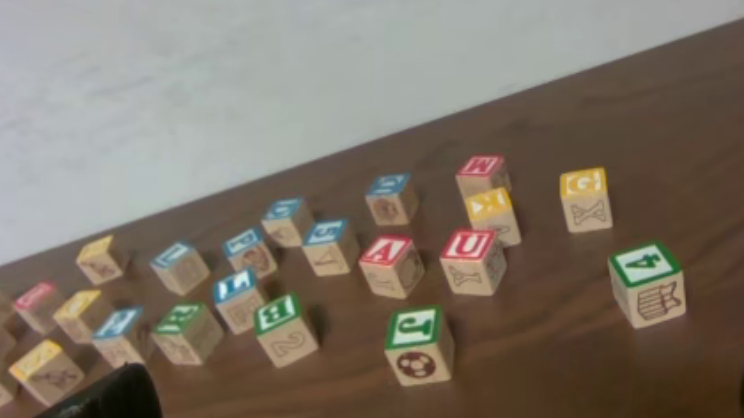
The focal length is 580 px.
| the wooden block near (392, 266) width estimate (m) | 0.040 |
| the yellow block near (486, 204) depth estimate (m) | 0.402 |
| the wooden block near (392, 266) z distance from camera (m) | 0.377 |
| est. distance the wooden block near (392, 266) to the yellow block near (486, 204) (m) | 0.079 |
